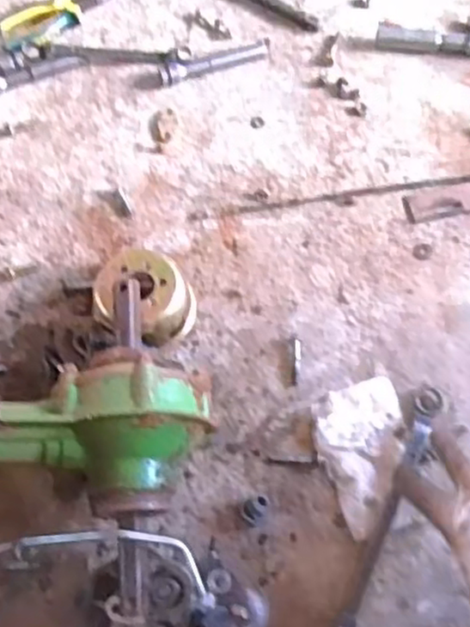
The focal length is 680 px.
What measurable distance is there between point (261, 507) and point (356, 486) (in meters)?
0.094

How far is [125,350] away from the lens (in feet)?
1.960

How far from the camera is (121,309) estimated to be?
0.633 meters

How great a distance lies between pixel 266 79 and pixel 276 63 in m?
0.027

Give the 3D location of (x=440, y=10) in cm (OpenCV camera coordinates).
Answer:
(25.8, -37.9, 87.0)

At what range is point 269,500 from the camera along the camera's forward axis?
0.642 meters

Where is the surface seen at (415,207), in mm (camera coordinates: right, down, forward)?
(201, -118, 763)

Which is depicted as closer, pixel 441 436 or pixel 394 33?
pixel 441 436

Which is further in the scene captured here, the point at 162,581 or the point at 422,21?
the point at 422,21

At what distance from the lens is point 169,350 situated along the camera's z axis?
69.5 cm

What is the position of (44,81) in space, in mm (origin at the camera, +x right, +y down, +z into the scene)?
(-228, -277, 828)

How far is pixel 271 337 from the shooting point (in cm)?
70.7

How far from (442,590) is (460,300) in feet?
0.961

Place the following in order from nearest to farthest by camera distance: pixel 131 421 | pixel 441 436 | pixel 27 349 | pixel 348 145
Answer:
pixel 131 421 < pixel 441 436 < pixel 27 349 < pixel 348 145

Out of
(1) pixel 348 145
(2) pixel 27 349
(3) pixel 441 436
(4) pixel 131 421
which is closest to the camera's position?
(4) pixel 131 421

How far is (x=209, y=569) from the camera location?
22.65 inches

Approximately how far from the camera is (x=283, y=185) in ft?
2.549

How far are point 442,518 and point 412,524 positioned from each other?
0.112 m

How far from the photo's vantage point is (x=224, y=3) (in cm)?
88.4

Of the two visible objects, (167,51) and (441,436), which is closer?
(441,436)

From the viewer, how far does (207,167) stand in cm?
78.9

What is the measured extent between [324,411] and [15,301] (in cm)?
34.1

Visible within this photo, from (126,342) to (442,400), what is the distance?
31.8 cm
